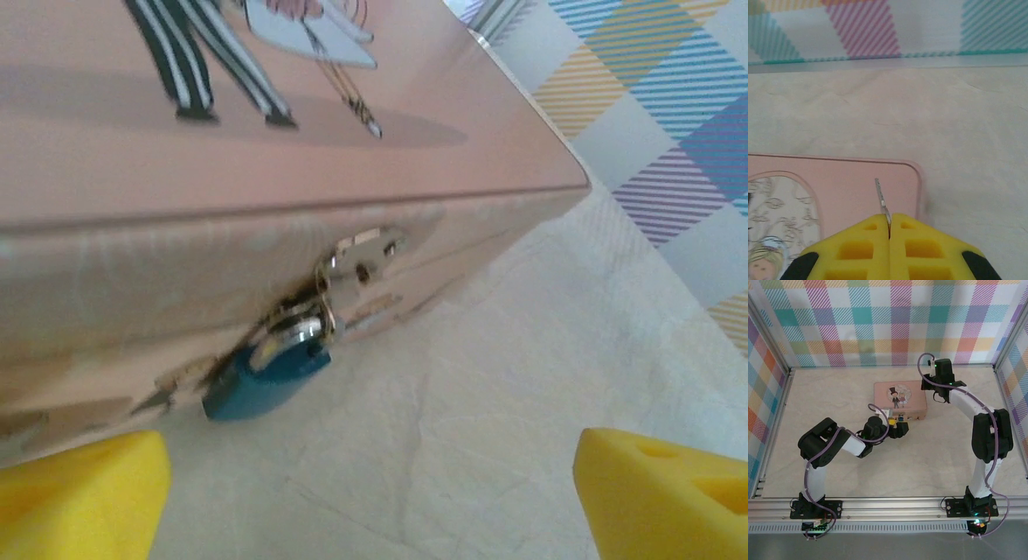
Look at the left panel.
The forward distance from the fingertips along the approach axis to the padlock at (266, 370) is 0.6 inches.
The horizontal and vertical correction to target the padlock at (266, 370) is 0.9 inches left and 0.4 inches up.
